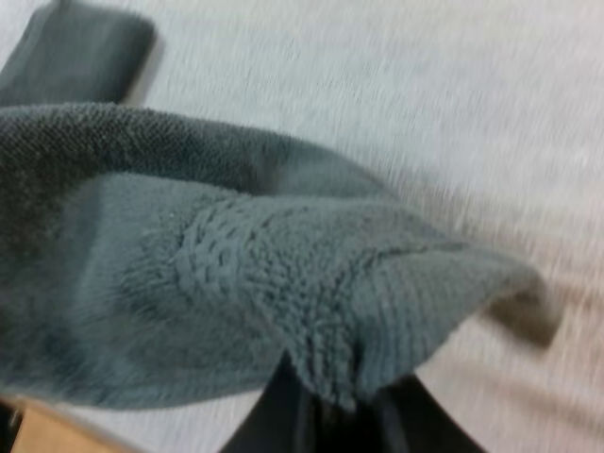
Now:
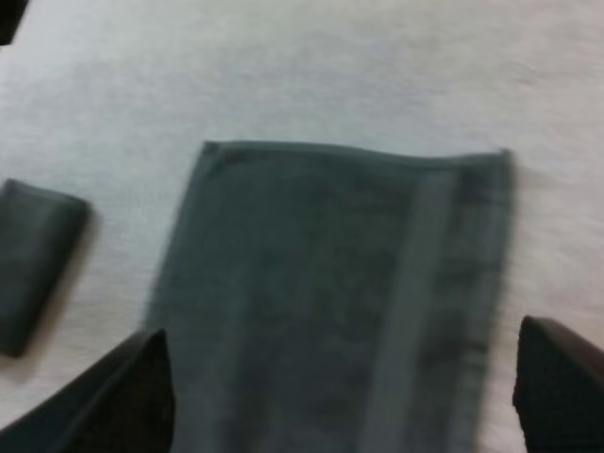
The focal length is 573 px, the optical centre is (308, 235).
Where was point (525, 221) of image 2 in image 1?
out of view
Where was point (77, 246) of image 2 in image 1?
[138, 70]
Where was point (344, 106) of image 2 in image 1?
out of view
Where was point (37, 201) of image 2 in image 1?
[95, 16]
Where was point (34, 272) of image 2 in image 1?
[94, 90]
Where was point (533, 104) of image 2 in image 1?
out of view
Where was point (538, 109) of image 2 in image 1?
out of view
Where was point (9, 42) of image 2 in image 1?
out of view
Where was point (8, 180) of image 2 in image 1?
out of view
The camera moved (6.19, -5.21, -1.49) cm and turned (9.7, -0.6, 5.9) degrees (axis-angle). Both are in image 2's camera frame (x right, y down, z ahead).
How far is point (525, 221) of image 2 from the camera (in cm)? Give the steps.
Same point in image 1: out of view, so can't triangulate
Depth ≈ 38.5 cm
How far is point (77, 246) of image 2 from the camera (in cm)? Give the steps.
Same point in image 1: (138, 70)
Lens distortion: small
Without the rotation = (138, 70) rotated by (-9.7, 0.6, -5.9) degrees = (139, 188)
Disparity in x = 139 - 77 = 62 px
Pixels from centre = 139 - 308 = -169 px
Depth = (focal length × move right - pixels from centre × move ahead) / disparity = (573 × 6.19 - (-169) × (-1.49)) / 62 = (3546.87 - 251.81) / 62 = 3295.06 / 62 = 53.1 cm
